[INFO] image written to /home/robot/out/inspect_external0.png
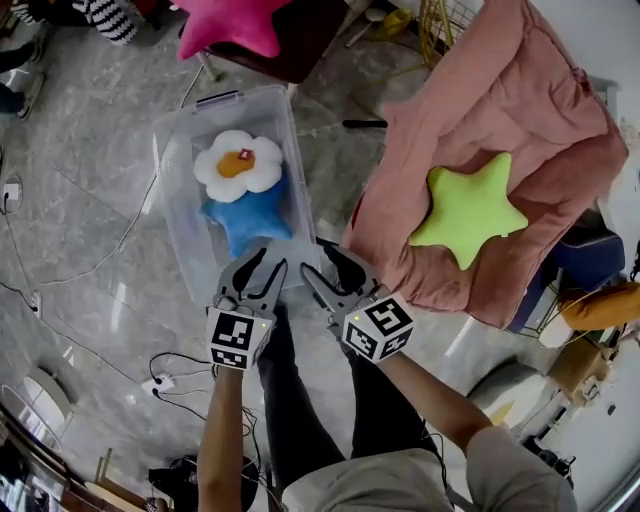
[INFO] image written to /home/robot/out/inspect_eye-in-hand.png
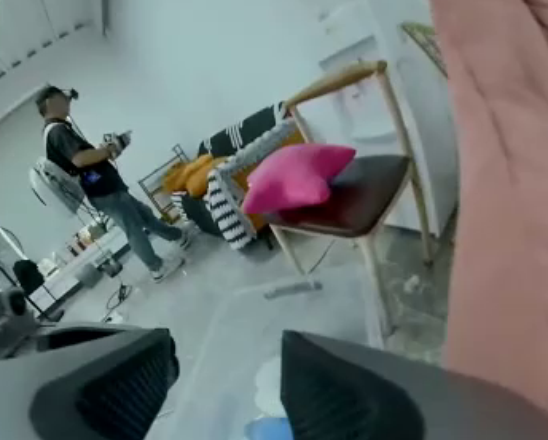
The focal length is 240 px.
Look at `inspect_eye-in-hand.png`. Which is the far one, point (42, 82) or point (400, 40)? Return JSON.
{"estimate": "point (42, 82)"}

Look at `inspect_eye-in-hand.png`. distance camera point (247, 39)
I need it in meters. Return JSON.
{"estimate_m": 1.18}

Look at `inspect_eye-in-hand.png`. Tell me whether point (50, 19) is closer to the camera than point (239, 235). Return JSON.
{"estimate": false}

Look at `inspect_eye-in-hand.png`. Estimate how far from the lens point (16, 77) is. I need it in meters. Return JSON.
{"estimate_m": 1.66}

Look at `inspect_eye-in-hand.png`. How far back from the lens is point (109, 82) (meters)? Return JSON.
{"estimate_m": 2.35}

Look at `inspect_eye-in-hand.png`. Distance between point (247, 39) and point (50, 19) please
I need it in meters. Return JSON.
{"estimate_m": 2.56}

